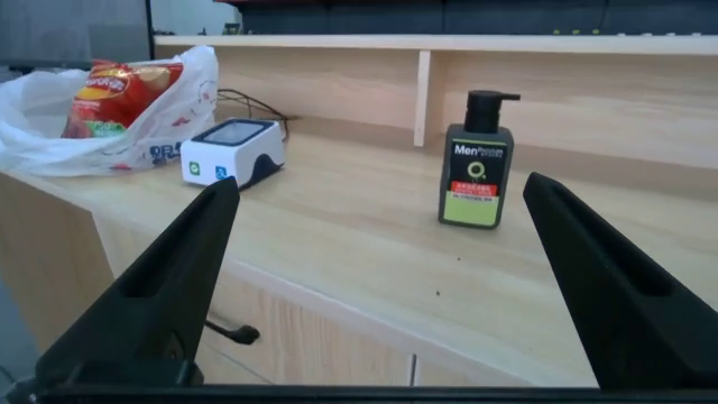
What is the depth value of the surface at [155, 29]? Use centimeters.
Looks like 90.6 cm.
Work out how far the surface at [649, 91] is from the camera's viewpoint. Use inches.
The camera is 19.9 in from the surface at [649, 91].
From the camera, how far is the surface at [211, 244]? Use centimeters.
Approximately 9.9 cm.
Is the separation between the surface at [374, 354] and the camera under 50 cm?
Yes
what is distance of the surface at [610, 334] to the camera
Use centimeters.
8.1 cm from the camera.
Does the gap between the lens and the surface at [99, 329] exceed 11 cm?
No
